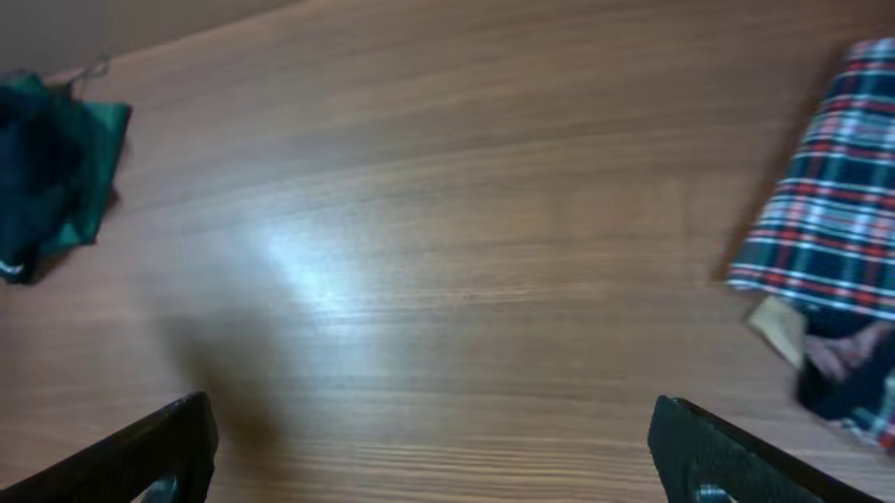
How much further along its pointing direction must the tool tip go to reach the level of the plaid shirt near column 815, row 257? A rough figure will do.
=> 220 millimetres
hmm, the plaid shirt near column 815, row 257... left of my hand or right?
=> right
